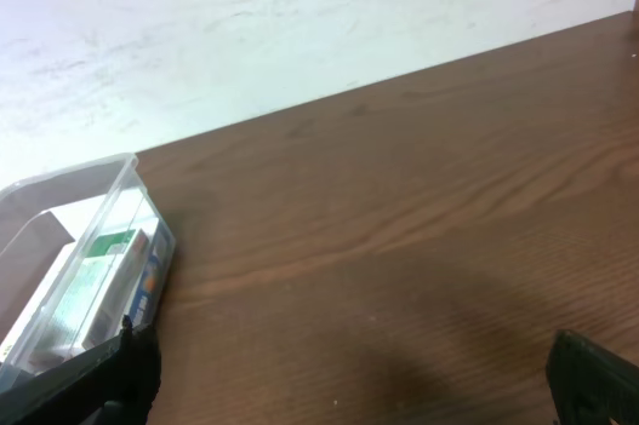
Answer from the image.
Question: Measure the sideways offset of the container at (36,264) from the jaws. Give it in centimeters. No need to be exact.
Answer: left 30

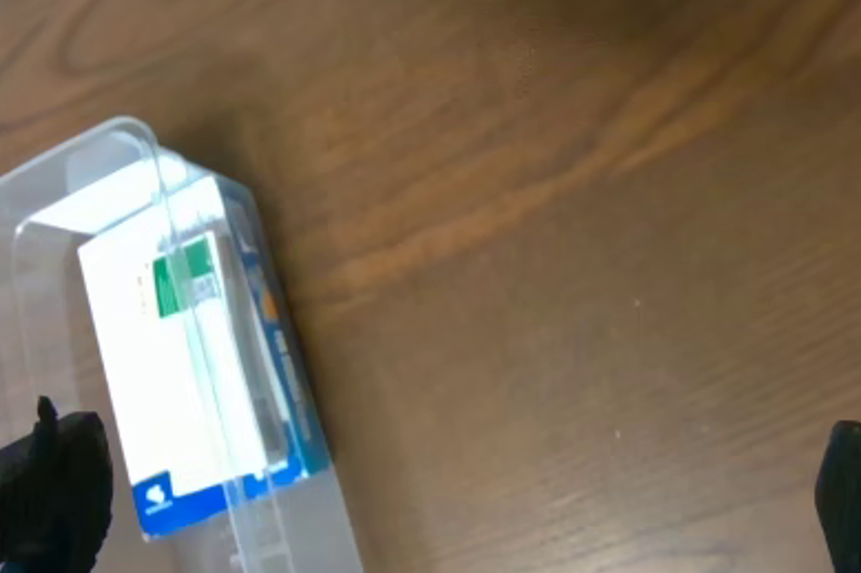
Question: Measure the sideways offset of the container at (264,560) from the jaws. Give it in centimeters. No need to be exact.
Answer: left 9

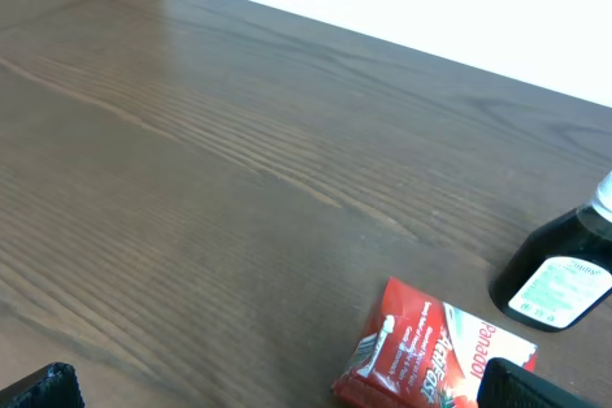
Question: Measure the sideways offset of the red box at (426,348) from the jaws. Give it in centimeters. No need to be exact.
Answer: right 8

